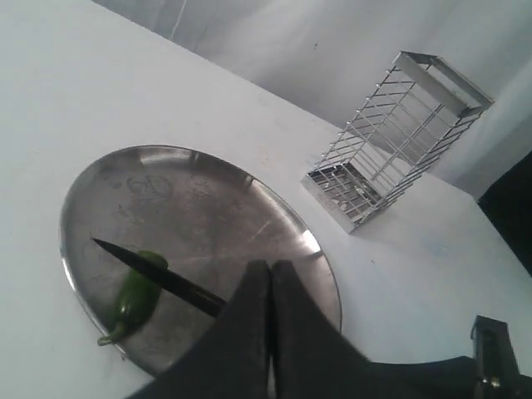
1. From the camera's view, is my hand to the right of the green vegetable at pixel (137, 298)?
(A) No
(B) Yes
B
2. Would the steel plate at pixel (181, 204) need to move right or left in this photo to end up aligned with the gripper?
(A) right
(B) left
A
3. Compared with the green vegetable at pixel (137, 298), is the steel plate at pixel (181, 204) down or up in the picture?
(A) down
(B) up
B
